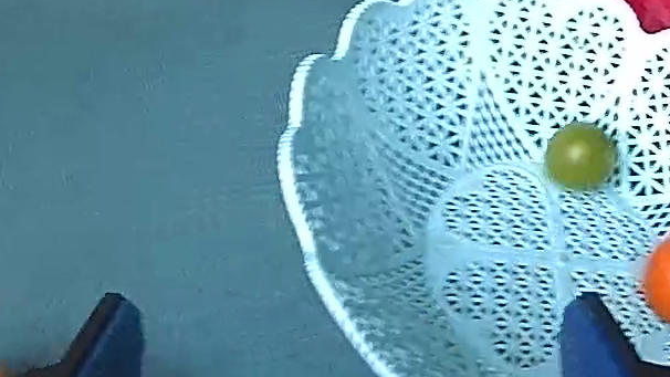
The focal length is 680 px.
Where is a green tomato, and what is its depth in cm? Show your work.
Position in the image: (583, 159)
Edges: (574, 189), (587, 124)
Size in pixels = sqrt((587 - 574)^2 + (189 - 124)^2) = 66 px
True size: about 2.7 cm
Distance = focal length * true size / size in pixels = 680 * 2.7 / 66 = 27.8 cm
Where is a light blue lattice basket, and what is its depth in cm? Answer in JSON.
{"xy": [441, 244], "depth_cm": 24.9}
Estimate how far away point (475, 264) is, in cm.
24.4
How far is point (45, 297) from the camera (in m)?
0.22
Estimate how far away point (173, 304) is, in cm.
22.8
